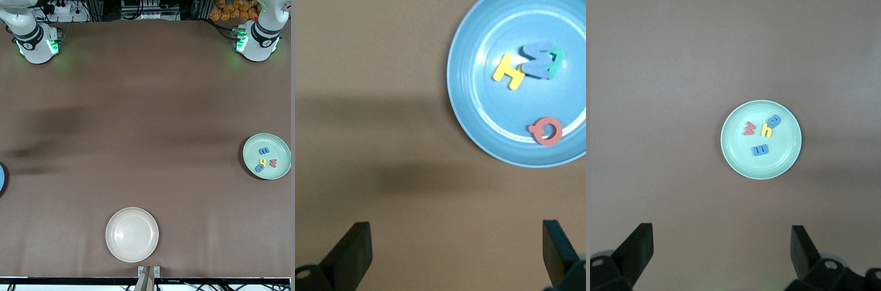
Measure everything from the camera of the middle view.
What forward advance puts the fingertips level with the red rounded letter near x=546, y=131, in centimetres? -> 16.5 cm.
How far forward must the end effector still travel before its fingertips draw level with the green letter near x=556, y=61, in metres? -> 0.163 m.
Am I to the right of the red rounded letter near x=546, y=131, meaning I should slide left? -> Nope.
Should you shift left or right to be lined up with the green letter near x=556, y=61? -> Right.
